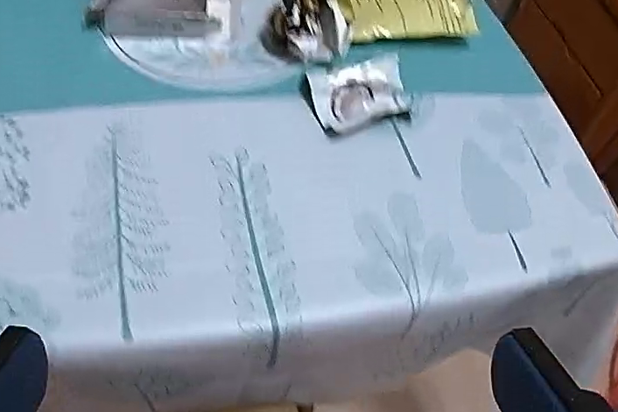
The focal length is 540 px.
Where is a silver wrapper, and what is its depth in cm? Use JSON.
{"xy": [357, 93], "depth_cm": 41.2}
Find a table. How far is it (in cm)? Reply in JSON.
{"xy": [177, 219], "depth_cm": 34.1}
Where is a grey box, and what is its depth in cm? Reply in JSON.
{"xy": [161, 2], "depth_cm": 43.9}
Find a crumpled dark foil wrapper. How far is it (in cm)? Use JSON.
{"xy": [309, 17], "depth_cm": 41.7}
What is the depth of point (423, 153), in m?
0.399
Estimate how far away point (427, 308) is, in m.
0.327
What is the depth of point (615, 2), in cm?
107.0
